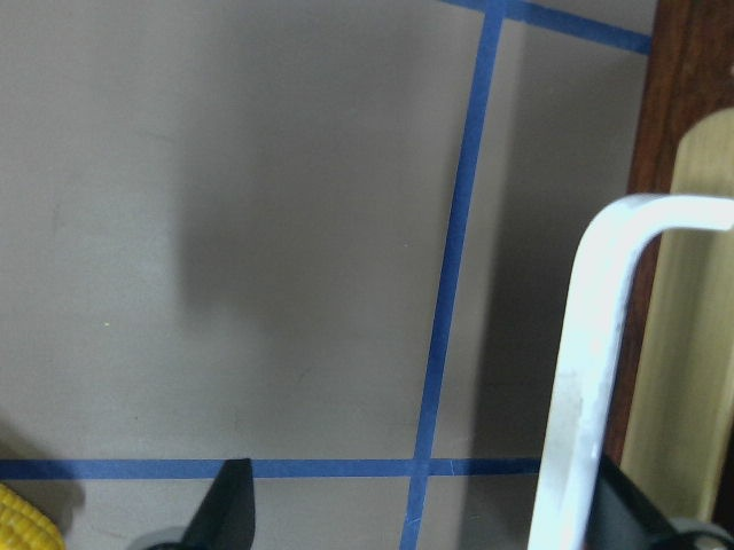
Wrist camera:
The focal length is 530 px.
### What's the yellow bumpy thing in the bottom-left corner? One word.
Corn

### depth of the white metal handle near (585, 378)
137mm.

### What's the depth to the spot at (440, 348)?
283mm.

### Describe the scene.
A grey surface is marked with a grid of blue lines, with soft shadows across it. A curved white bar stands on the right in front of a dark wood-brown edge and a tan panel, and part of a yellow, kernel-textured object shows at the bottom left. Dark gripper parts poke in along the bottom edge.

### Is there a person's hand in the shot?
No, no hand visible.

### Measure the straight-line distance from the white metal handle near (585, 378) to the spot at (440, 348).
148mm.

